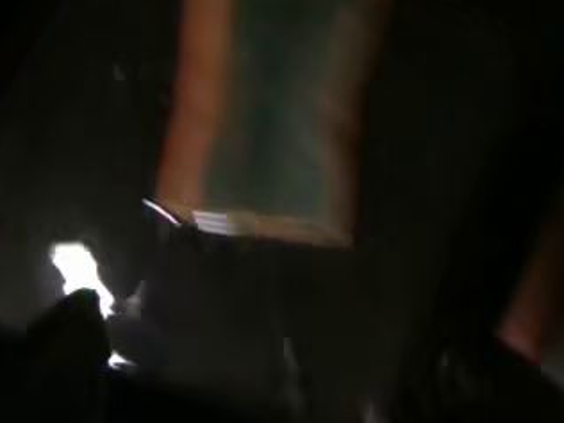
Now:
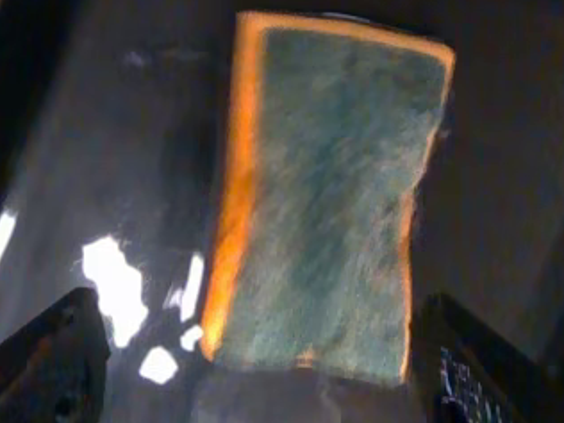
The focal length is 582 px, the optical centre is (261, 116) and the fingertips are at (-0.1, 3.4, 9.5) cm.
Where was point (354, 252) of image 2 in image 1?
[295, 129]
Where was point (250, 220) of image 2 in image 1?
[208, 101]
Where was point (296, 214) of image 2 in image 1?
[246, 96]
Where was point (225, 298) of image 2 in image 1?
[195, 169]
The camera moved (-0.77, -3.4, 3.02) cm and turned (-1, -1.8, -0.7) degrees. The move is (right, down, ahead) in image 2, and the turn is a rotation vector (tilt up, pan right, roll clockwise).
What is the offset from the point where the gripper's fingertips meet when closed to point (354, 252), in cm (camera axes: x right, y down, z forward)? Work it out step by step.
Match in image 1: (295, 129)
Lens distortion: small
Without the rotation = (295, 129) rotated by (1, 1.8, 0.7) degrees = (313, 119)
Shift in y = 119 − 252 = -133 px
Pixels from centre = 119 − 116 = 3 px
Depth = (focal length × move down − pixels from centre × move ahead) / shift = (582 × (-3.4) − 3 × 3.02) / (-133) = (-1978.8 − 9.06) / (-133) = -1987.86 / (-133) = 14.9 cm
Right of the camera = (x − centre x) × depth / focal length = (354 − 261) × 14.9 / 582 = 2.4 cm
Down from the camera = (y − centre y) × depth / focal length = (252 − 116) × 14.9 / 582 = 3.5 cm
From the fingertips = (right, down, depth) − fingertips = (2.4, 3.5, 14.9) − (-0.1, 3.4, 9.5) = (2.5, 0.1, 5.4) cm
Would closing now pinch that exact spot? no
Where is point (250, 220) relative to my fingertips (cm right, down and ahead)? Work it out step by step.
Match in image 1: (208, 101)
Lens distortion: small
Without the rotation = (208, 101) rotated by (1, 1.8, 0.7) degrees = (227, 90)
Shift in y = 90 − 220 = -130 px
Pixels from centre = 90 − 116 = -26 px
Depth = (focal length × move down − pixels from centre × move ahead) / shift = (582 × (-3.4) − (-26) × 3.02) / (-130) = (-1978.8 − (-78.52)) / (-130) = -1900.28 / (-130) = 14.6 cm
Right of the camera = (x − centre x) × depth / focal length = (250 − 261) × 14.6 / 582 = -0.3 cm
Down from the camera = (y − centre y) × depth / focal length = (220 − 116) × 14.6 / 582 = 2.6 cm
From the fingertips = (right, down, depth) − fingertips = (-0.3, 2.6, 14.6) − (-0.1, 3.4, 9.5) = (-0.2, -0.8, 5.1) cm
Would closing now pinch that exact spot? no
